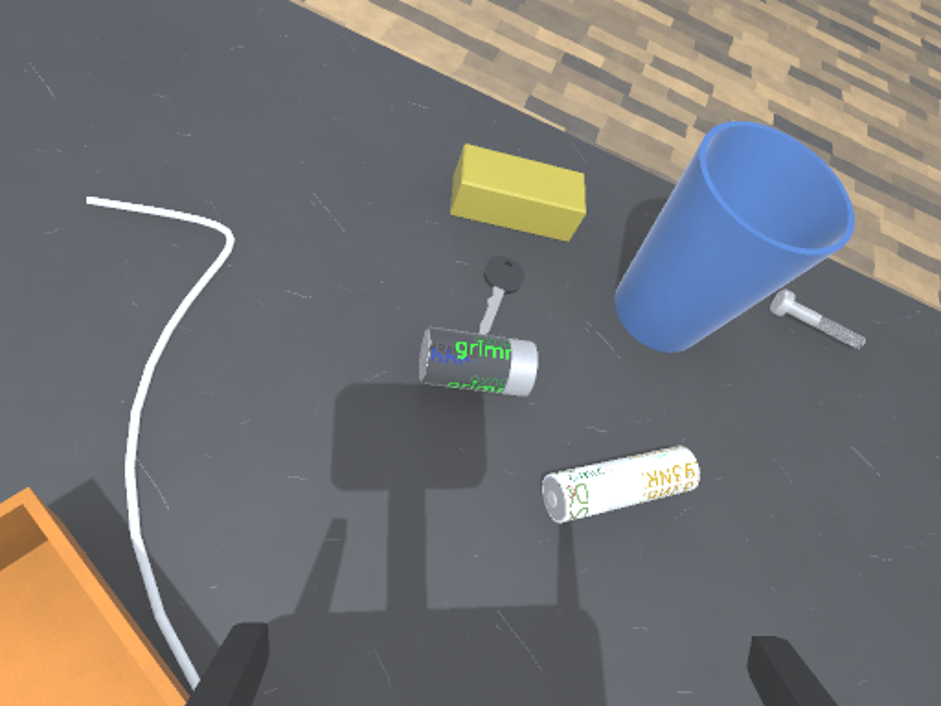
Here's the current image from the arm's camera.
The cup near [719, 250]: nearer than 0.3 m to the end effector's fingertips?
Yes
Measured only along the gripper's pointing direction, how far away from the fingertips is the battery near [476, 363]? (in meters)
0.180
how far till the fingertips are even with the key near [500, 285]
(in meters)
0.241
Relative to the gripper, is the block near [517, 193] on the left?
No
How far from the camera would you say the bolt near [787, 306] is? (in meters)
0.379
fingertips to pixel [311, 216] under 0.11 m?
No
how far till the fingertips are even with the battery near [620, 482]
(in meters)
0.160
